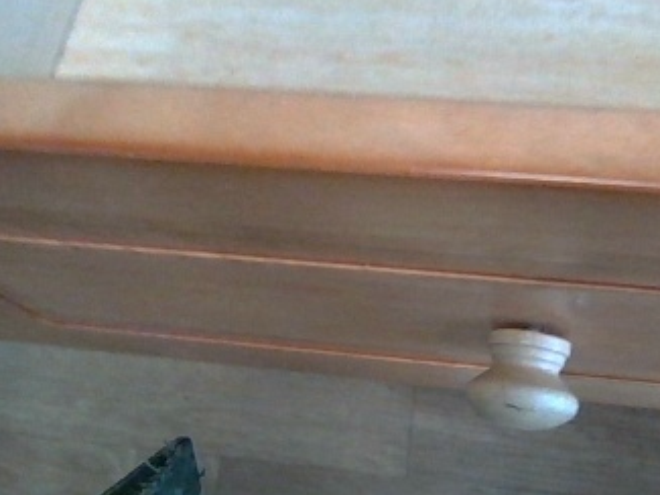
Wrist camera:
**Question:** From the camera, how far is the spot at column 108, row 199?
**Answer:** about 153 millimetres

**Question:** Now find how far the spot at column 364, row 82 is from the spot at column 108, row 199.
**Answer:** about 125 millimetres

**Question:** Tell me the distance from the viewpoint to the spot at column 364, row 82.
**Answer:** about 259 millimetres

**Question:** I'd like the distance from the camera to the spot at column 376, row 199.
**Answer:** about 131 millimetres

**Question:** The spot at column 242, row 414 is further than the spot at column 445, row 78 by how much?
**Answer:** about 294 millimetres

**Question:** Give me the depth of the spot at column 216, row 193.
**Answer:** about 142 millimetres

